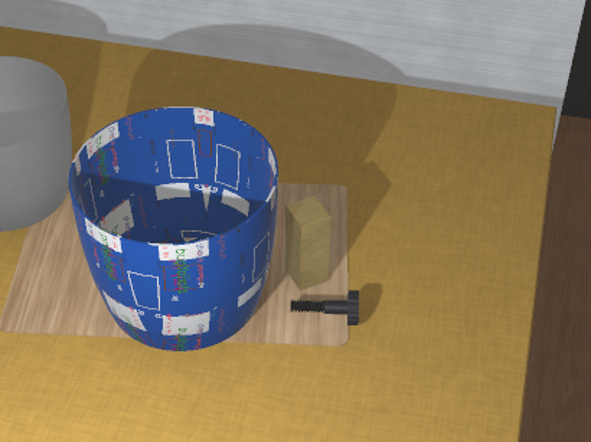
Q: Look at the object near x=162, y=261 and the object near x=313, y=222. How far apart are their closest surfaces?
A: 1.7 centimeters
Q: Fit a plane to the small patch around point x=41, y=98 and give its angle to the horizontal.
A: 86 degrees
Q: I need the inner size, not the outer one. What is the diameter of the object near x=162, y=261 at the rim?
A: 21.2 centimeters
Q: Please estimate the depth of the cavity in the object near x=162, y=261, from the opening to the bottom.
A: 18.2 centimeters
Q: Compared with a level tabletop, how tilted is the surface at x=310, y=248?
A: 90 degrees
